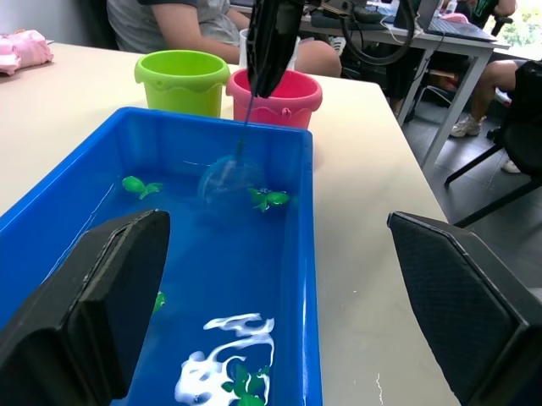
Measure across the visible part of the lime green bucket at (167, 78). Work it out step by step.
Physical span: about 10.4 cm
Edges: (134, 74), (222, 86)
Apparent span = sqrt((222 - 134)^2 + (86 - 74)^2) = 89 px
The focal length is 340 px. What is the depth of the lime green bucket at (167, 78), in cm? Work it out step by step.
Distance from the camera = focal length * physical span / apparent span = 340 * 10.4 / 89 = 39.7 cm
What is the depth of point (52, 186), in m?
0.237
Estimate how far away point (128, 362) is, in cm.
6.9
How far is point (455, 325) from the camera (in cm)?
6.9
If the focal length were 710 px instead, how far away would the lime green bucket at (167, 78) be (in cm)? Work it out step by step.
Distance from the camera = focal length * physical span / apparent span = 710 * 10.4 / 89 = 83.0 cm
